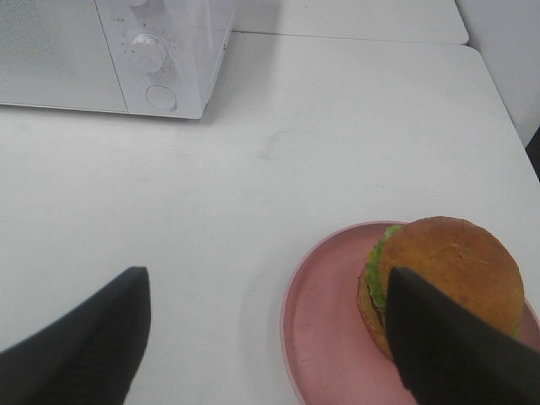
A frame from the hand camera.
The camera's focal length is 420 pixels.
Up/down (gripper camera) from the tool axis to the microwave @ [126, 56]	up
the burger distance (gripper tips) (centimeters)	17.3
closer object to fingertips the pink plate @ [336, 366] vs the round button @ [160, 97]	pink plate
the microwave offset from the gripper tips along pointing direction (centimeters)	38.7
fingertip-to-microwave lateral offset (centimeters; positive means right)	-14.9
